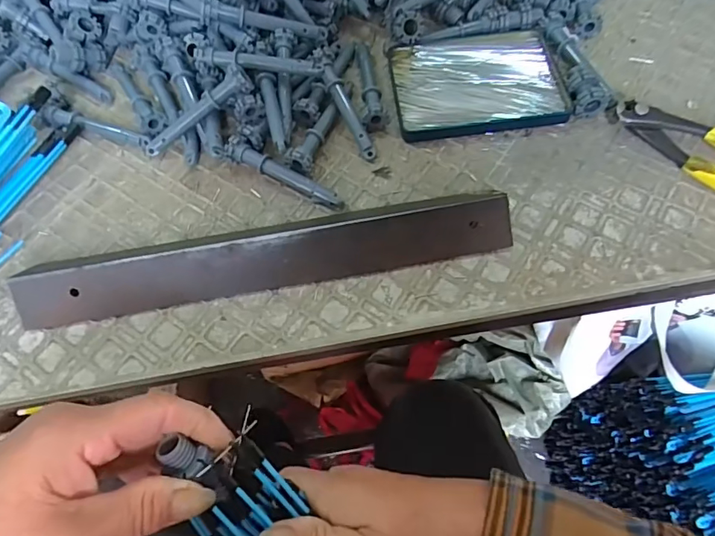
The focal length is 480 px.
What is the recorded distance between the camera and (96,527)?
0.617 ft

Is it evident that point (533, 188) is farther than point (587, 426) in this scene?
No

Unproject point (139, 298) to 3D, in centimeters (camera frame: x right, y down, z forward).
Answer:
(-14.0, 2.0, 30.9)

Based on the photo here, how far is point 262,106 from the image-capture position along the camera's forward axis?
1.173 ft

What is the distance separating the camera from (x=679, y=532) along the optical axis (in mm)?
243

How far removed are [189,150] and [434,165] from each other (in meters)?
0.184

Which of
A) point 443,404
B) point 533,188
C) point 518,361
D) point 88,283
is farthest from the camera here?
point 518,361

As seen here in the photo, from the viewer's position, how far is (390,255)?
1.025 ft

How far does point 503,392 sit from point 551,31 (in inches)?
25.48

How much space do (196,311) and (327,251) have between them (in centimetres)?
9.3

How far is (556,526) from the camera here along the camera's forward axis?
9.22 inches

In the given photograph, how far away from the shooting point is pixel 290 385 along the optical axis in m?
1.040

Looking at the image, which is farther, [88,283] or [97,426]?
[88,283]

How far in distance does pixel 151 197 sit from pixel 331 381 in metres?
0.734

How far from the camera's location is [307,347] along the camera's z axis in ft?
0.971

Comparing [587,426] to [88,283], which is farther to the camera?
[587,426]

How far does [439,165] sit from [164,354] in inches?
8.97

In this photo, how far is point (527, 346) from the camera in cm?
83.9

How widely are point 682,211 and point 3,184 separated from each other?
1.540ft

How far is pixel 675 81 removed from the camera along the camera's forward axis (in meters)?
0.375

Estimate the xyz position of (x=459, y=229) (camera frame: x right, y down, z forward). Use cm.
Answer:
(6.6, -2.5, 31.2)

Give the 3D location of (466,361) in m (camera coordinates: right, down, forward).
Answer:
(0.213, 0.181, 0.939)

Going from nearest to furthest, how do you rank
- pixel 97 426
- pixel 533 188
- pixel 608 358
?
1. pixel 97 426
2. pixel 533 188
3. pixel 608 358
